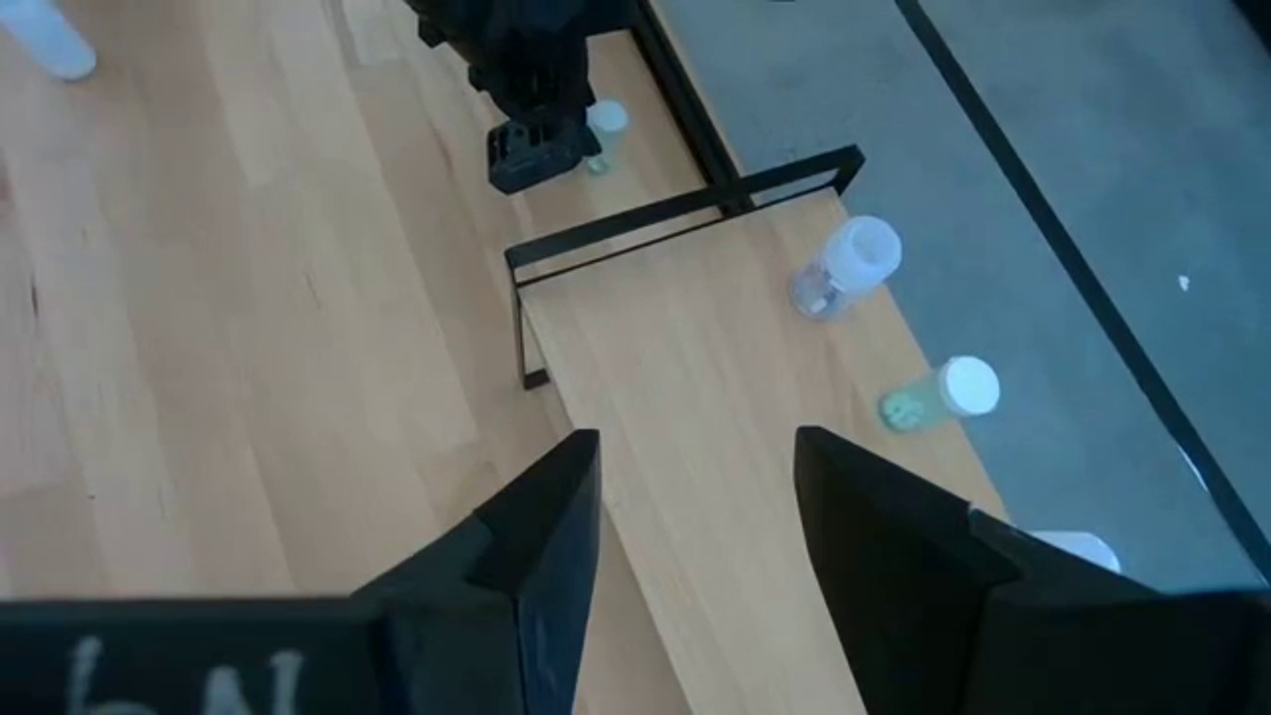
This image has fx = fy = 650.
Q1. Find the depth of the small translucent bottle at x=858, y=259. (in cm)
A1. The depth is 29.9 centimetres.

Q2. Is the width of the small translucent bottle at x=858, y=259 above 1 centimetre? Return a boolean.
A2. True

